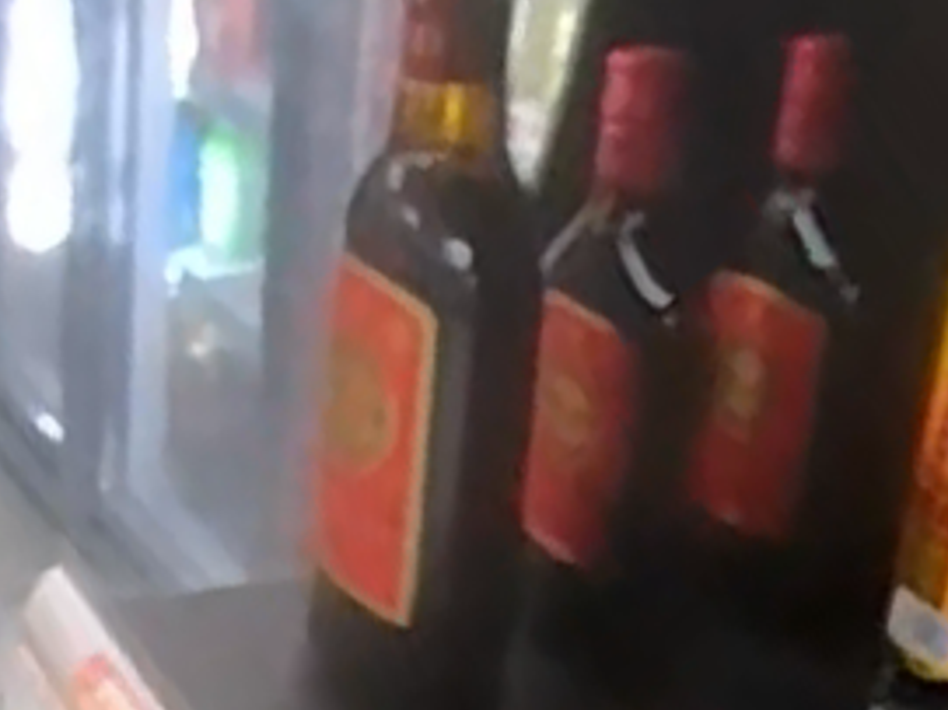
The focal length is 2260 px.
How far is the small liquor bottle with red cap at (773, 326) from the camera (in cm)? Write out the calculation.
Edge pixels: (816, 31), (747, 555)
True span ≈ 18.1 cm
Apparent span = √((816 − 747)² + (555 − 31)²) = 529 px
Depth = focal length × true span ÷ apparent span = 2260 × 18.1 ÷ 529 = 77.3 cm
